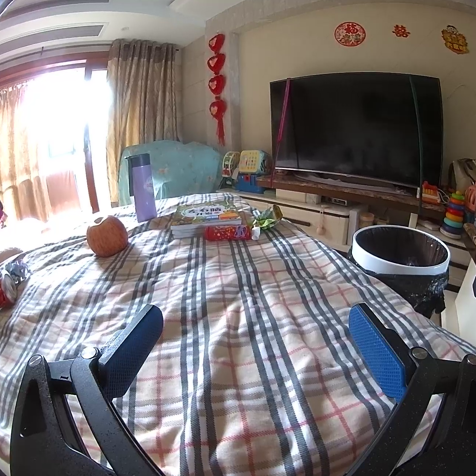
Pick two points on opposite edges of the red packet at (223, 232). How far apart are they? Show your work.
Actual span ≈ 9.2 cm
Opposite edges: (204, 233), (250, 232)
Apparent span = √((250 - 204)² + (233 - 232)²) = 46 px
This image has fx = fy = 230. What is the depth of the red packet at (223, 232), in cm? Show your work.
Distance = focal length · actual span / apparent span = 230 · 9.2 / 46 = 46.0 cm
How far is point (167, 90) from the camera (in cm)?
214.7
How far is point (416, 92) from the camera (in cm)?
79.1
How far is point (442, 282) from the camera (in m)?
0.253
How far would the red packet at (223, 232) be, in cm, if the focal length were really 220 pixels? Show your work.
Distance = focal length · actual span / apparent span = 220 · 9.2 / 46 = 44.0 cm
